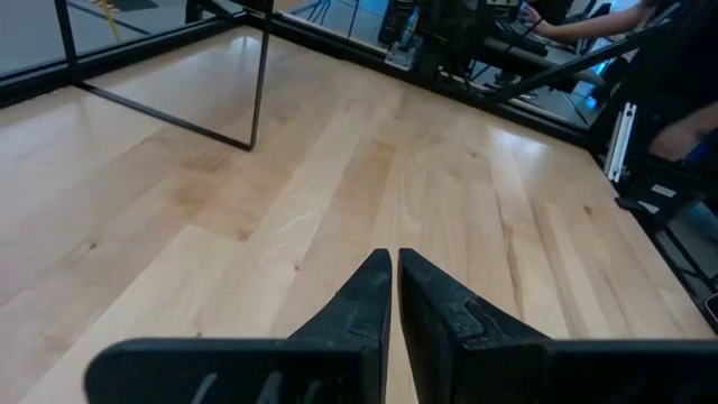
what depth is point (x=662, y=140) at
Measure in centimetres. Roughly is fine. 72 centimetres
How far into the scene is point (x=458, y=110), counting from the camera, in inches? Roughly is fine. 27 inches
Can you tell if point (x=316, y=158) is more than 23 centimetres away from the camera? yes
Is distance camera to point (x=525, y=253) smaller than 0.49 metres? yes
